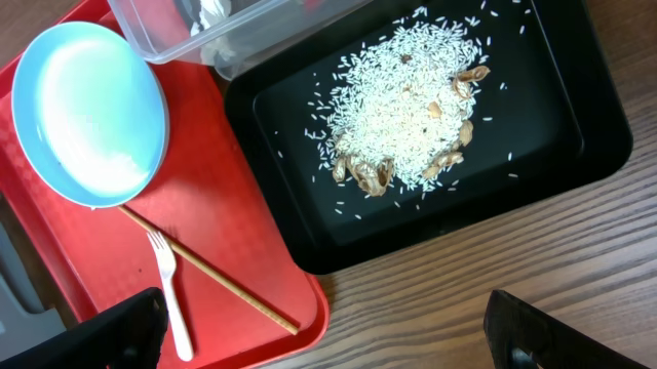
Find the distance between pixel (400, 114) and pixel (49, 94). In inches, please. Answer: They're about 15 inches apart.
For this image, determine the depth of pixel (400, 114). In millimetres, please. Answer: It's about 289 millimetres away.
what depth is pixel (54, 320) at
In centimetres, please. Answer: That's 41 centimetres.
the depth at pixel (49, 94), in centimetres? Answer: Pixel (49, 94) sits about 36 centimetres away.
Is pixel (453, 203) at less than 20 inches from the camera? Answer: yes
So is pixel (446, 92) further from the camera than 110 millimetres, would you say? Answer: yes
